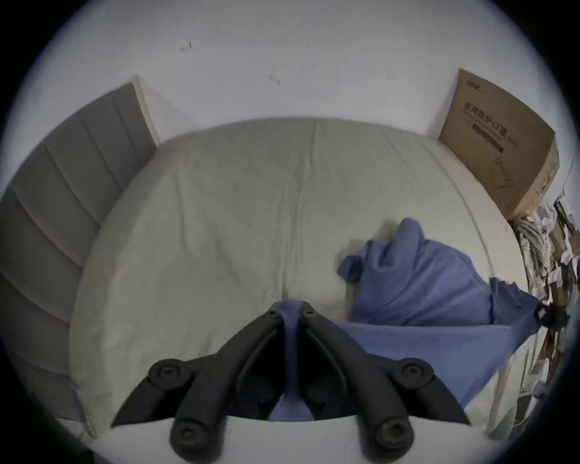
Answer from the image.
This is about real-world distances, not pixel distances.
Euclidean distance the spot at (365, 233) to the spot at (311, 103): 24.1 inches
depth to the spot at (150, 301): 8.0 inches
farther object (the spot at (352, 359) | the spot at (311, 103)): The spot at (311, 103)
depth to the spot at (254, 349): 2.5 inches
farther one between the spot at (365, 233) and the spot at (319, 177): The spot at (319, 177)
the spot at (319, 177) → the spot at (150, 301) length: 15.9 inches
the spot at (224, 234) observed depth: 10.8 inches
